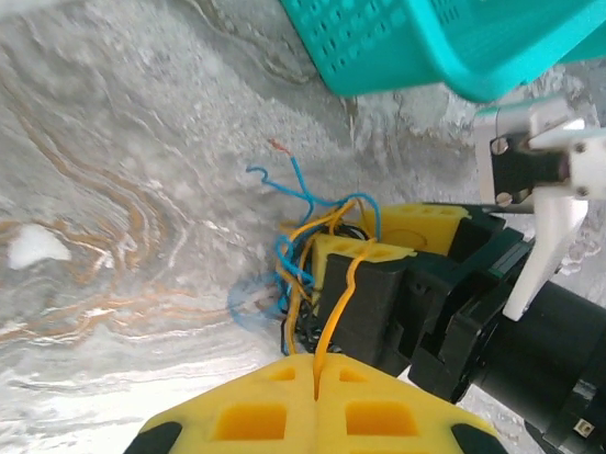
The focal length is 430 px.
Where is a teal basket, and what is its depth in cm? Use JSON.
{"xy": [475, 22], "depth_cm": 36.7}
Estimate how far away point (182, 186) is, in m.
0.22
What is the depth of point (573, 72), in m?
0.49
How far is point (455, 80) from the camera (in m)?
0.18
